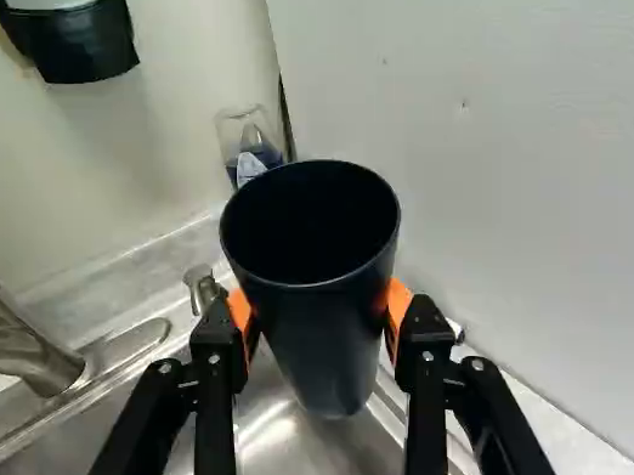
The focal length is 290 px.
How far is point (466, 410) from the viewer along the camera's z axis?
0.112 metres

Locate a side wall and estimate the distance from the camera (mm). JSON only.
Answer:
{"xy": [502, 112], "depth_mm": 198}

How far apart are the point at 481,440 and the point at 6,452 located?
1.578ft

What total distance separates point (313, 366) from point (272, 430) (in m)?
0.409

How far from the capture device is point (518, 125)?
194 millimetres

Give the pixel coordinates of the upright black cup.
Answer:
(329, 348)

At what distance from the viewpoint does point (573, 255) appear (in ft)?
0.660

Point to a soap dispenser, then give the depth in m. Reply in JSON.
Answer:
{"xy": [58, 0], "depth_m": 0.233}

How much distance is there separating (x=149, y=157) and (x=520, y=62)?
1.425 ft

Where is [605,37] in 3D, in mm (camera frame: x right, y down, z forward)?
(149, -103, 140)

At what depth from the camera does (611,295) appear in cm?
19.2

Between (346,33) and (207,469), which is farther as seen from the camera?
(346,33)

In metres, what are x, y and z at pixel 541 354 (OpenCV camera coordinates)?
(0.203, 0.106, 0.258)

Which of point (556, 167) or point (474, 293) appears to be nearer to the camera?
point (556, 167)

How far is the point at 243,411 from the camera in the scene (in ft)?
1.529

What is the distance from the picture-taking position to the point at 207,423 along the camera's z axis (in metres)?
0.099

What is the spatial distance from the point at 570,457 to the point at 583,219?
21.4cm

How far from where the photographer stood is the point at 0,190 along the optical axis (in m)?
0.331

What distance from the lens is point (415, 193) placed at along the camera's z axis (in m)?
0.300

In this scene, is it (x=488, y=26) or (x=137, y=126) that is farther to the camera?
(x=137, y=126)
